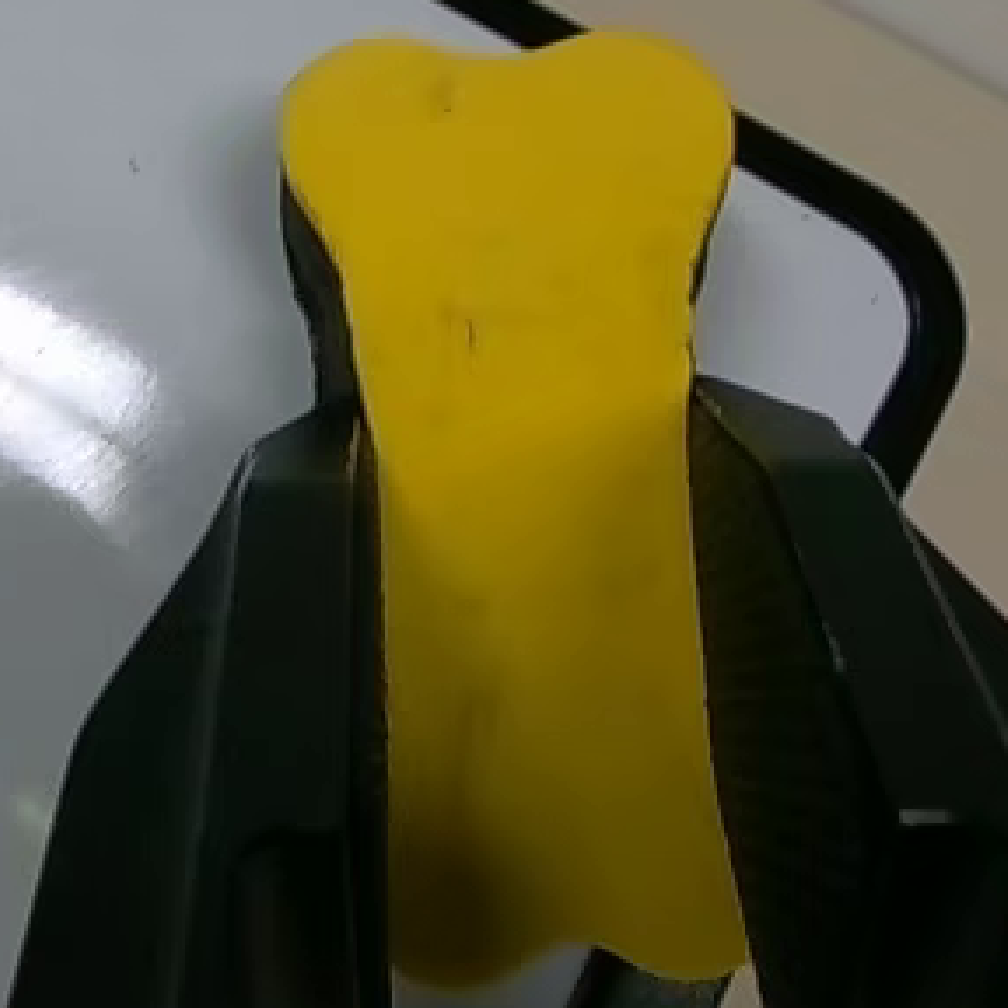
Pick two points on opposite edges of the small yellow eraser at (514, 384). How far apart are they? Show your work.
Actual span ≈ 6.7 cm
Edges: (505, 56), (531, 955)
Span in the image = sqrt((531 - 505)^2 + (955 - 56)^2) = 899 px
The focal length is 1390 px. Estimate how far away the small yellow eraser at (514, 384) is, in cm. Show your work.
Depth = focal length * actual span / span in the image = 1390 * 6.7 / 899 = 10.4 cm
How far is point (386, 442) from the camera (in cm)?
9.9
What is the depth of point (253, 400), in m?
0.128
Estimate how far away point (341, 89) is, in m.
0.110
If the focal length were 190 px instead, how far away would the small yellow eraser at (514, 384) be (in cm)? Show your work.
Depth = focal length * actual span / span in the image = 190 * 6.7 / 899 = 1.4 cm
